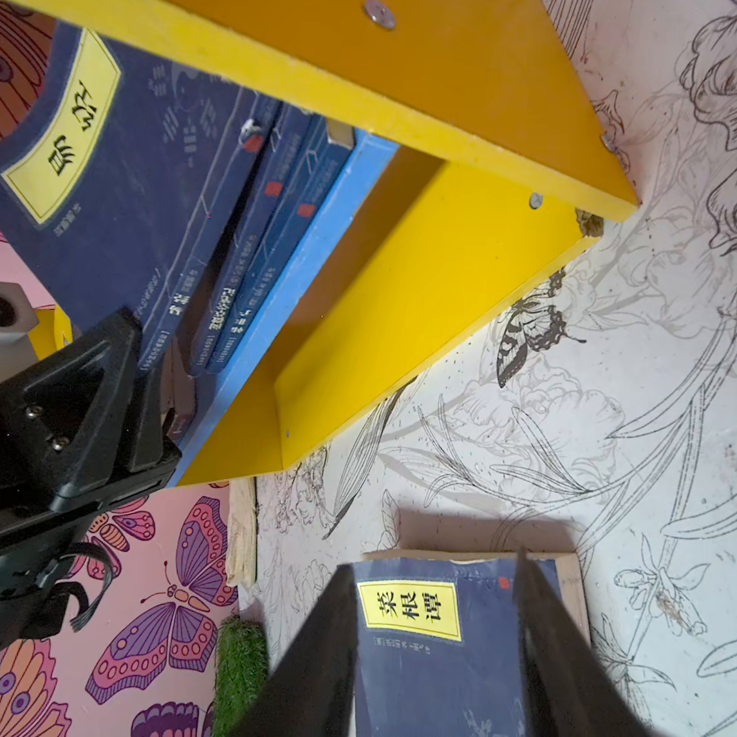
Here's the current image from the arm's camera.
Can you tell me which way the gripper should slide sideways to line up with the yellow label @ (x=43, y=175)? -> left
in the photo, does the navy book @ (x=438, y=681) have to go down or up to get to the yellow label? -> up
Left or right: which way does the yellow label travel to reach the navy book in this shot? -> right
Would the fingertips go beyond being level with the yellow label if the gripper moved 7.8 cm the way it points? Yes or no? -> no
